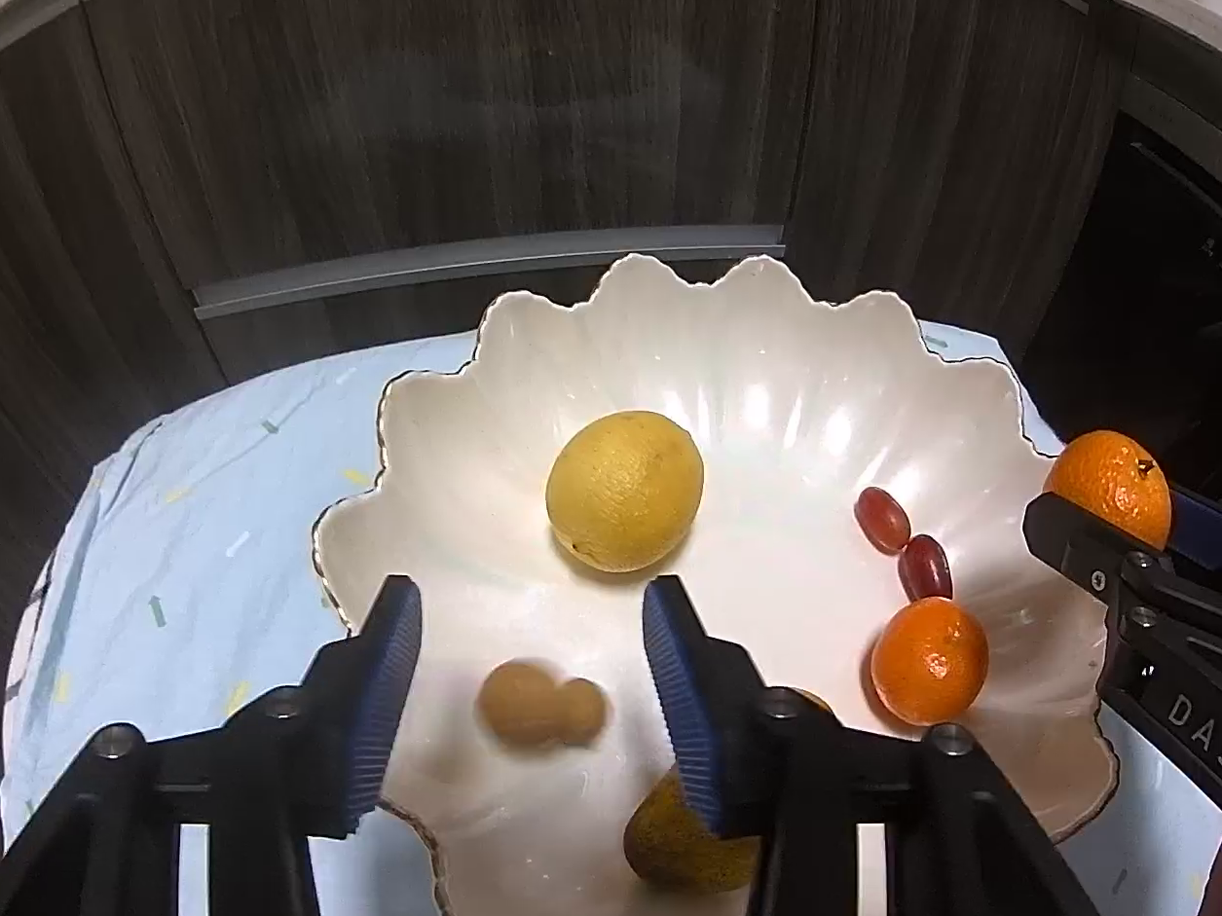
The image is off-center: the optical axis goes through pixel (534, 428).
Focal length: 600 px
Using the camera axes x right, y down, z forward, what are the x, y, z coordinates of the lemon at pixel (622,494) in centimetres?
(3.0, 1.8, 19.2)
